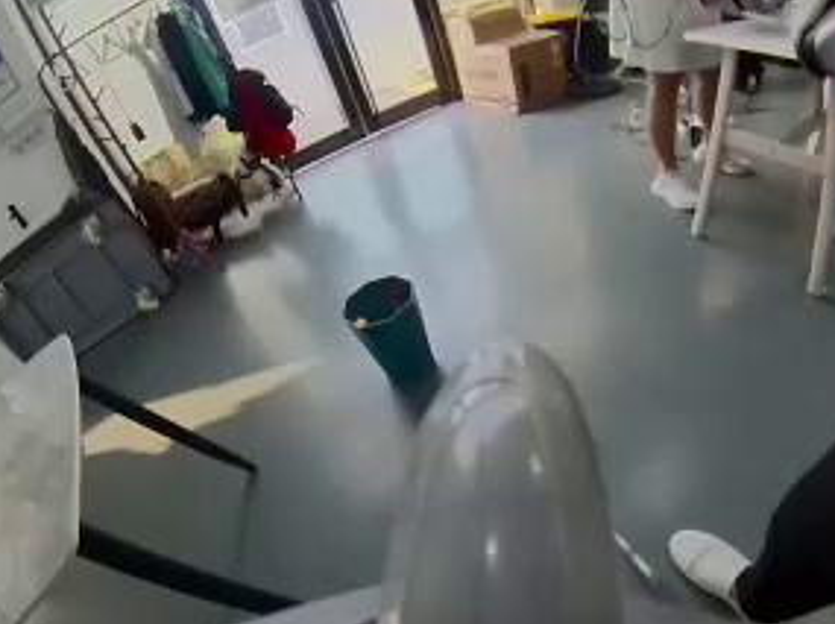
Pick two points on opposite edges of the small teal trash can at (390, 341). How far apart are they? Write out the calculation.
Actual span ~ 31.8 cm
Opposite edges: (373, 283), (404, 384)
Span in pixels = sqrt((404 - 373)**2 + (384 - 283)**2) = 106 px
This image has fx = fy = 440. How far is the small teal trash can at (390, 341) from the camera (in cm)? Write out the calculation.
Depth = focal length * actual span / span in pixels = 440 * 31.8 / 106 = 132.0 cm
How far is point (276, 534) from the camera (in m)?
1.11
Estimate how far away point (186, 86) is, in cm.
190.3
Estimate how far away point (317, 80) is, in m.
2.69
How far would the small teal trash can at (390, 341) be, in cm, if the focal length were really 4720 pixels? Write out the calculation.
Depth = focal length * actual span / span in pixels = 4720 * 31.8 / 106 = 1416.0 cm
